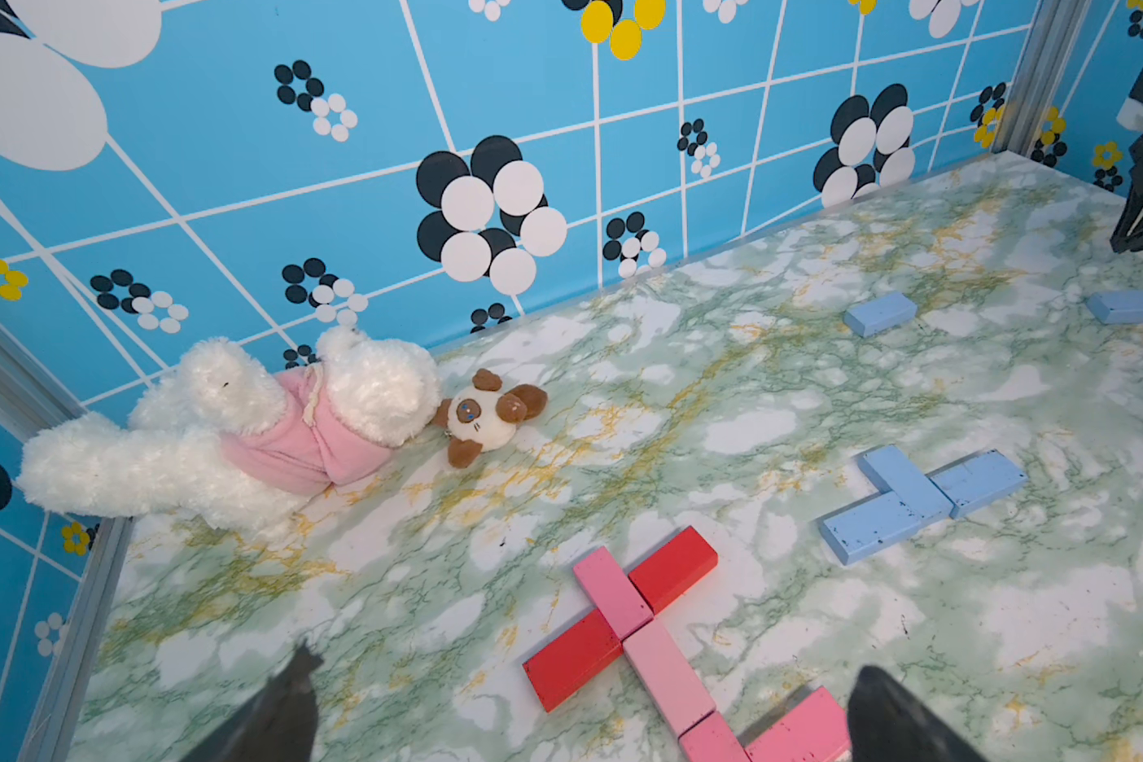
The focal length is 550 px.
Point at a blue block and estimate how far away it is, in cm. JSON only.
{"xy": [890, 310], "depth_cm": 54.2}
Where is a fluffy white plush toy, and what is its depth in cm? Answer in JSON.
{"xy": [238, 440], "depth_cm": 39.8}
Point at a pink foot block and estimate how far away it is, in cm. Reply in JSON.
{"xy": [803, 742], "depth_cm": 31.1}
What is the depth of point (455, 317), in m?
0.66
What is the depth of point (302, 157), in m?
0.50
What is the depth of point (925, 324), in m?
0.54
